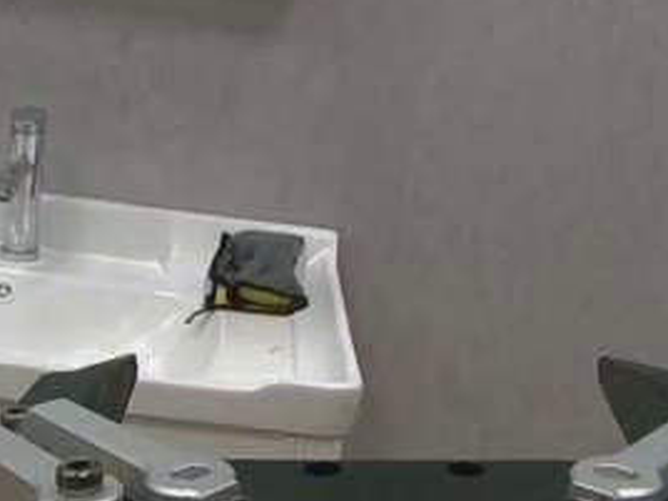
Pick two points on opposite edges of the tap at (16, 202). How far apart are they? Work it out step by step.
Physical span ≈ 19.6 cm
Edges: (13, 260), (23, 108)
Span in the image = √((23 - 13)² + (260 - 108)²) = 152 px
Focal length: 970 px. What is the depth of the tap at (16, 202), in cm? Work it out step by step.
Depth = focal length · physical span / span in the image = 970 · 19.6 / 152 = 125.1 cm
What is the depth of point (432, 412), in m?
1.37
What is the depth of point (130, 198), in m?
1.30
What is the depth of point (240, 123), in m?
1.29
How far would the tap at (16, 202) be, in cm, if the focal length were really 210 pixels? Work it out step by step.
Depth = focal length · physical span / span in the image = 210 · 19.6 / 152 = 27.1 cm
